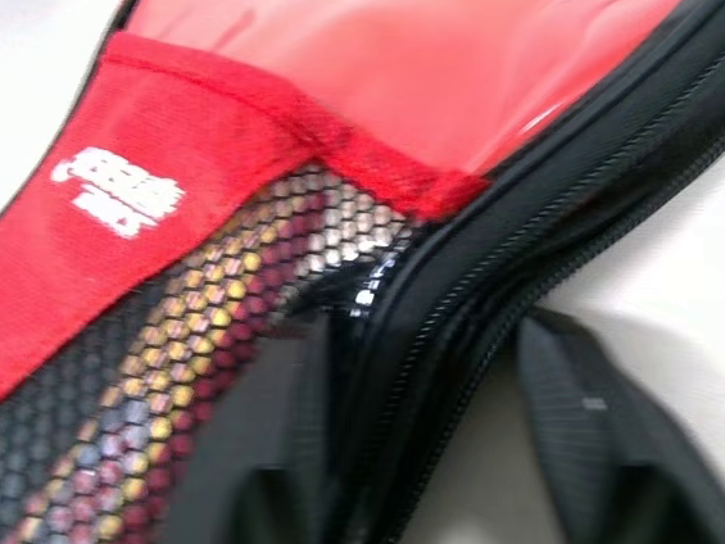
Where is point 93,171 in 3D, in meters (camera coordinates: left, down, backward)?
(0.063, -0.024, -0.119)

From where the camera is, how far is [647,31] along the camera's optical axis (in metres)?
0.098

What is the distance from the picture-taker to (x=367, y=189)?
97mm

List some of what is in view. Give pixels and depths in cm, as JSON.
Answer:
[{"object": "table tennis paddle", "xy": [158, 395], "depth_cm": 8.8}]

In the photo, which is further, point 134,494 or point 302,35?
point 302,35

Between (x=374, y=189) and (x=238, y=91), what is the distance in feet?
0.139

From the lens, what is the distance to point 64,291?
103 mm

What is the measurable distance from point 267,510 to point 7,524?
53 millimetres

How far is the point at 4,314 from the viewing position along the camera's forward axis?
114 mm

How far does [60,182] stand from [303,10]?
0.241 ft

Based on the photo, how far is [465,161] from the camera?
0.324 feet

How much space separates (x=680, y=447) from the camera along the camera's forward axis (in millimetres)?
65

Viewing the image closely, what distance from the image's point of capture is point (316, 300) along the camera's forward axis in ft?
0.306

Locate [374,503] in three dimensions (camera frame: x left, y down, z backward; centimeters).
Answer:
(-0.2, 4.0, -8.6)

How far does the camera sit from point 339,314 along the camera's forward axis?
0.299ft
